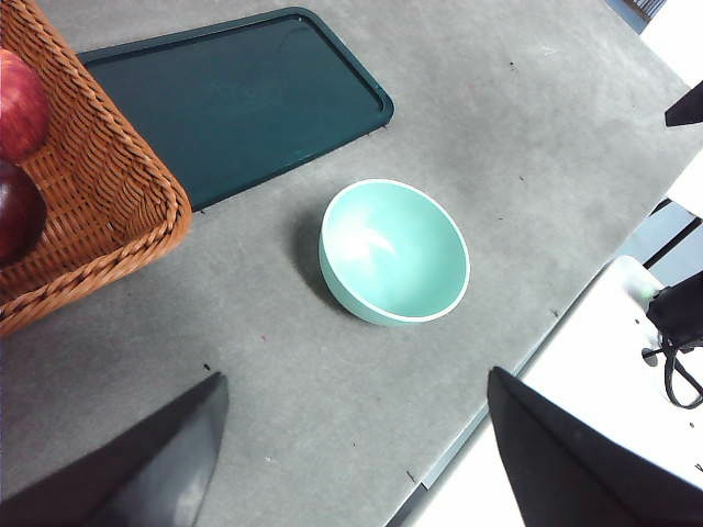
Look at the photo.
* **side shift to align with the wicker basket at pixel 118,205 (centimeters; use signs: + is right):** -16
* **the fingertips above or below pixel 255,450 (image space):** above
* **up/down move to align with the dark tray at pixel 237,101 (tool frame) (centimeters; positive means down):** -5
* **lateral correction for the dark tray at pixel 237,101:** left
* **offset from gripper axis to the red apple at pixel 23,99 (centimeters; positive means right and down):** (-20, -6)
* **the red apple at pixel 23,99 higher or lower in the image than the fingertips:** higher
